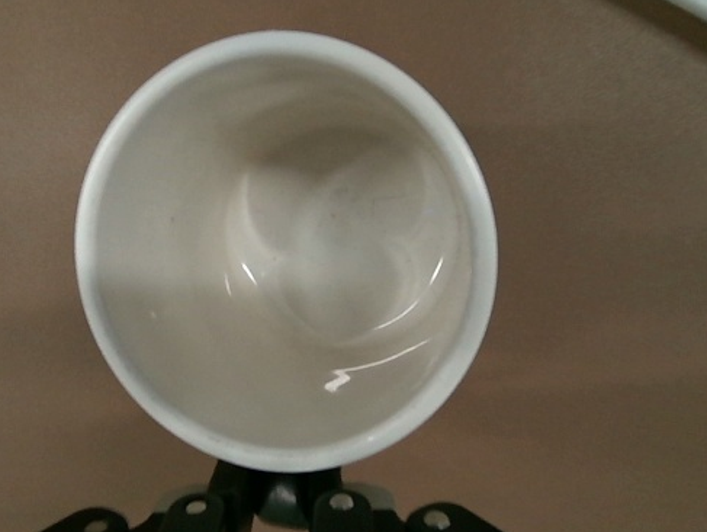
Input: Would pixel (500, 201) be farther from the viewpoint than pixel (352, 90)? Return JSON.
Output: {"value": true}
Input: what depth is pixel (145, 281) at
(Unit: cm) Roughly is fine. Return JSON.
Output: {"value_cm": 14}
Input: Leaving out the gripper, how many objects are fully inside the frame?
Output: Just one object is fully inside the frame.
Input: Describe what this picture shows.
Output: An empty white cup or mug is seen from above on a brown surface, with the black parts of a gripper at the bottom edge.
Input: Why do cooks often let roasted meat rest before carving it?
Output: Resting helps the meat keep more of its juices when it is cut.
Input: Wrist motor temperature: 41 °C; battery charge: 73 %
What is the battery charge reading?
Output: The battery charge is 73 %.
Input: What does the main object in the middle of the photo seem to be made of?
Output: It seems to be made of glazed ceramic.
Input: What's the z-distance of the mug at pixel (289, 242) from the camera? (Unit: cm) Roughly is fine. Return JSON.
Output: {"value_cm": 20}
